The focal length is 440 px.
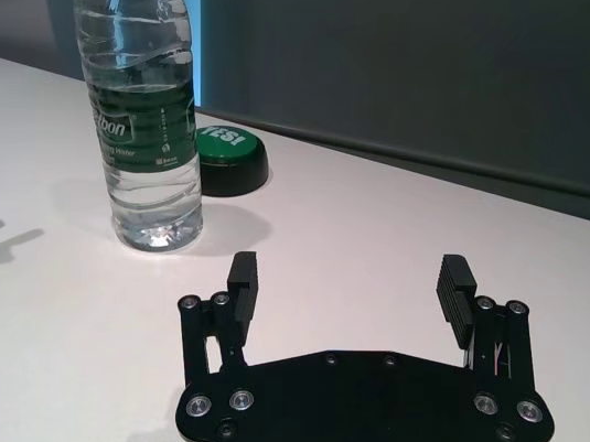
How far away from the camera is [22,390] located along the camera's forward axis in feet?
0.757

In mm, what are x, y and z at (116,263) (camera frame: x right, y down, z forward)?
(-124, 30, 310)

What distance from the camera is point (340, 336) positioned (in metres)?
0.272

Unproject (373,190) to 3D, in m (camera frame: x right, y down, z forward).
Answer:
(0.076, -0.030, 0.419)

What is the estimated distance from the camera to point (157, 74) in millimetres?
249

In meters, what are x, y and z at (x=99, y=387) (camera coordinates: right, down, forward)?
(-0.102, 0.087, 0.235)

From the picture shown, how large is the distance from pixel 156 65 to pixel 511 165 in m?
0.726

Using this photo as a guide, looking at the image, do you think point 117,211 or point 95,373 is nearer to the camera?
point 95,373

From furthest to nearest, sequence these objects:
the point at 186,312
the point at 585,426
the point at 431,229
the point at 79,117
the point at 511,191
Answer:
the point at 511,191
the point at 79,117
the point at 431,229
the point at 585,426
the point at 186,312

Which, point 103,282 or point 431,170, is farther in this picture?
point 431,170

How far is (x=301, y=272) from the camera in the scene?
31.7cm

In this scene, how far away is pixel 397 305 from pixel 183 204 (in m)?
0.165

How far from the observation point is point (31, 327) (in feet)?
0.860

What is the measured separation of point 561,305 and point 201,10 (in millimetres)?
862

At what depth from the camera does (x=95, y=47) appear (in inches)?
9.39

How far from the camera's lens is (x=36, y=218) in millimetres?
343

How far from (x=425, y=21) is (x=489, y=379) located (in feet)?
2.450

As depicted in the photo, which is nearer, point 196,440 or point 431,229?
point 196,440

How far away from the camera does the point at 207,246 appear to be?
0.333m

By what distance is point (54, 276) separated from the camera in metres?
0.296

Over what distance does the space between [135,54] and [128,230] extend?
0.127m

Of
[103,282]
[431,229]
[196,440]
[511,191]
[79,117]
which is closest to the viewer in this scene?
[196,440]

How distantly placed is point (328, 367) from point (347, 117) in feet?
2.672
